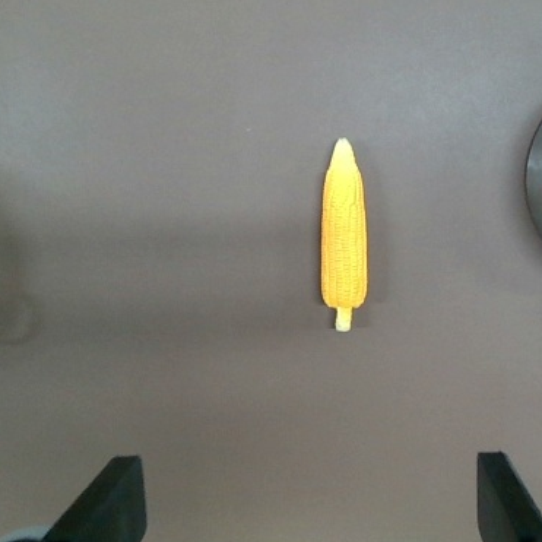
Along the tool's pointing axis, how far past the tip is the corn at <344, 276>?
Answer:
433 millimeters
